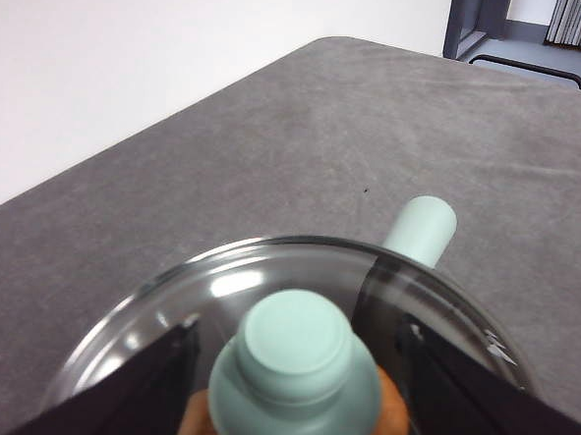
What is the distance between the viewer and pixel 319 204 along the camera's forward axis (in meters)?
0.444

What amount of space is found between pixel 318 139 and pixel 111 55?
24.6 centimetres

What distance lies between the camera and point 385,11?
37.67 inches

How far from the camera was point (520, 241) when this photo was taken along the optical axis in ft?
1.305

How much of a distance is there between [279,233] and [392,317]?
24.1 centimetres

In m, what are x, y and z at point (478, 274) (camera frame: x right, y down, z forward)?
(0.156, 0.048, 0.370)

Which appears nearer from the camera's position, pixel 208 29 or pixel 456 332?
pixel 456 332

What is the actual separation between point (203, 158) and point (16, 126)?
0.600ft

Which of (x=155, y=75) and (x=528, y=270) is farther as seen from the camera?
(x=155, y=75)

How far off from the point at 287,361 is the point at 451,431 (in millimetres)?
39

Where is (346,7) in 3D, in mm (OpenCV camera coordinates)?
(103, -388, 831)

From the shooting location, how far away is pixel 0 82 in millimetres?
418

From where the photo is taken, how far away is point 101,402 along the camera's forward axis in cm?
8.1

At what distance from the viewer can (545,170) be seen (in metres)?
0.478

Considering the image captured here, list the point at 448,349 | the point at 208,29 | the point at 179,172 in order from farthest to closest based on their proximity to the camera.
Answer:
the point at 208,29 → the point at 179,172 → the point at 448,349

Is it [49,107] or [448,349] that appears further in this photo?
[49,107]

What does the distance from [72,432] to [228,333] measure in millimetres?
117

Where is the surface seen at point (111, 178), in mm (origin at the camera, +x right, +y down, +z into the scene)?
(-192, -42, 485)

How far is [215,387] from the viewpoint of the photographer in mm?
123

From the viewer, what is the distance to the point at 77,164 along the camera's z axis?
1.667ft

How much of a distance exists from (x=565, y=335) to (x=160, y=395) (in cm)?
32.6

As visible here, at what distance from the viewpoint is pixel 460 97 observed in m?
0.610

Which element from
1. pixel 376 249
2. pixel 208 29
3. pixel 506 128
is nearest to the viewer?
pixel 376 249
